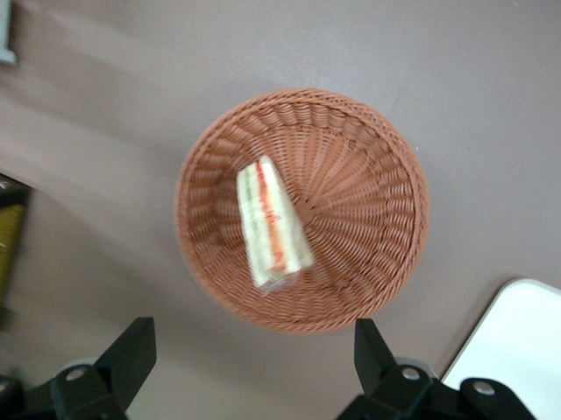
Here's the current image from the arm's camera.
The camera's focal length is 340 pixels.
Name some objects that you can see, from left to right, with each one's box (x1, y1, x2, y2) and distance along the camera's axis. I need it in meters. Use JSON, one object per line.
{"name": "black and yellow box", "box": [0, 174, 31, 304], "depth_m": 0.434}
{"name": "brown wicker basket", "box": [176, 88, 429, 332], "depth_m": 0.418}
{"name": "wrapped sandwich", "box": [237, 157, 314, 293], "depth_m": 0.339}
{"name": "white tray", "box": [443, 279, 561, 420], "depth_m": 0.470}

